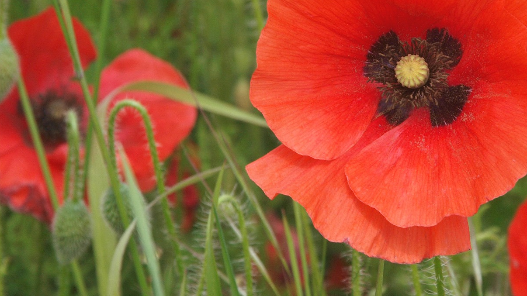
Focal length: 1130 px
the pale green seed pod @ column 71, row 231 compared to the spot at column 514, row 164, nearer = spot at column 514, row 164
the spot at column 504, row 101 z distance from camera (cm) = 23.5
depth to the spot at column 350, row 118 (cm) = 24.7
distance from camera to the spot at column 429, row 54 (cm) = 25.8
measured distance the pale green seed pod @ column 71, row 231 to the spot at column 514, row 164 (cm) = 10.7
